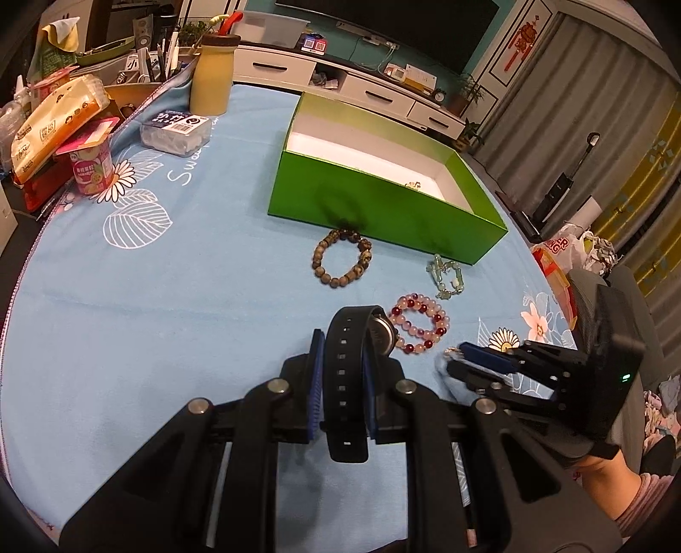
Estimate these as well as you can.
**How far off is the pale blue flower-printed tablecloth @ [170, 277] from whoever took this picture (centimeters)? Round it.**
17cm.

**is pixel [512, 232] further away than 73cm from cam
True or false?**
False.

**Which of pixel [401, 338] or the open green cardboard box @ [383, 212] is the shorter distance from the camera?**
Pixel [401, 338].

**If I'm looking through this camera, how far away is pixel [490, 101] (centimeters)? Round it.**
198cm.

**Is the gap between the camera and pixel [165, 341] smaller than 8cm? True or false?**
False.

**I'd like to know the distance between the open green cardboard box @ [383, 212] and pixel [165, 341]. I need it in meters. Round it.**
0.22m.

